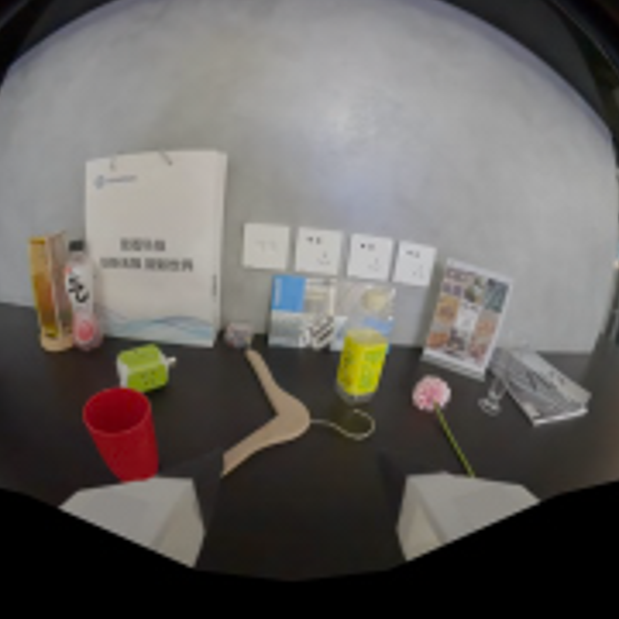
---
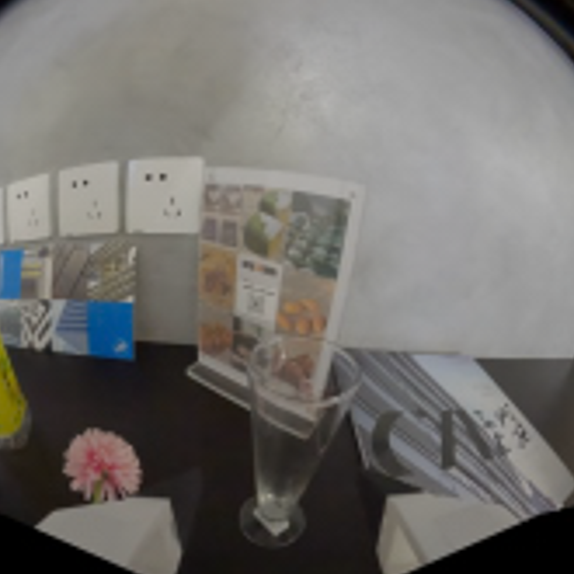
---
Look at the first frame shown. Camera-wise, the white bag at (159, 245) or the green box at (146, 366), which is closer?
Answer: the green box
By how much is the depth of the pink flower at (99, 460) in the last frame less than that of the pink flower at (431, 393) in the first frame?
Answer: 28.6 cm
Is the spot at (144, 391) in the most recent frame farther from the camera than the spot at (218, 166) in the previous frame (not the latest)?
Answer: no
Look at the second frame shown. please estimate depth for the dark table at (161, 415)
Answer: about 24.9 cm
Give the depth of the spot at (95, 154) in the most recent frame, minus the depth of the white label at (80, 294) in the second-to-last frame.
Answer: -13.0 cm
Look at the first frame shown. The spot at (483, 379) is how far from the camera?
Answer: about 53.6 cm
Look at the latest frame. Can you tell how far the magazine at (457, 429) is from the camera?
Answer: about 25.8 cm
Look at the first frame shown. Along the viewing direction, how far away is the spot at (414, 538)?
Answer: about 7.6 cm
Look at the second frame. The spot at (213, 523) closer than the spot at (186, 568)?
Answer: no
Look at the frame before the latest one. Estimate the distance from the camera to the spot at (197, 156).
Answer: about 39.8 cm
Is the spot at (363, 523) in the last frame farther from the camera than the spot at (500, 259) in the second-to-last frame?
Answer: no
